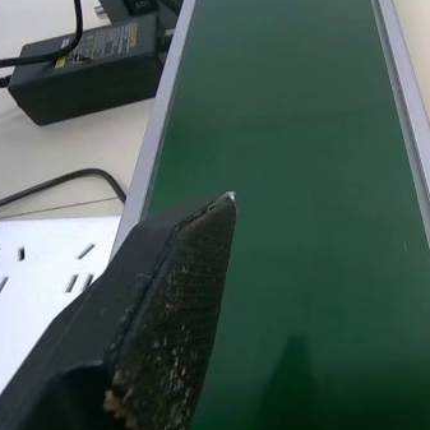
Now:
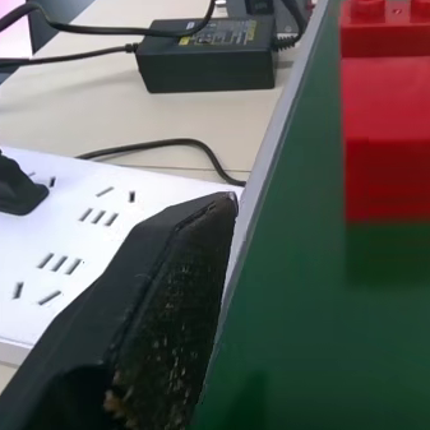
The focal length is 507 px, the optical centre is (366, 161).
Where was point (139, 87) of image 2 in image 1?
[22, 123]
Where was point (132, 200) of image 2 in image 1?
[22, 258]
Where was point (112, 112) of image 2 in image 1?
[0, 157]
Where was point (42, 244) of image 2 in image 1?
out of view
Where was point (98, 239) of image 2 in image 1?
out of view
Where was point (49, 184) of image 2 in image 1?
out of view
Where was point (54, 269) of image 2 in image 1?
out of view
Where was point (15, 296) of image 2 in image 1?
out of view
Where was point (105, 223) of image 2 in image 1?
out of view
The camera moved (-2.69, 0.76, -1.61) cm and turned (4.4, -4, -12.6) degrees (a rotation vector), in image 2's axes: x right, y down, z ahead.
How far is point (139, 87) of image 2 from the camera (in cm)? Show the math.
Match in image 1: (22, 123)
Lens distortion: too large to triangulate
Depth by eye: about 34.4 cm
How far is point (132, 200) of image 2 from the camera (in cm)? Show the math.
Match in image 1: (22, 258)
Lens distortion: too large to triangulate
Depth by eye: about 22.4 cm
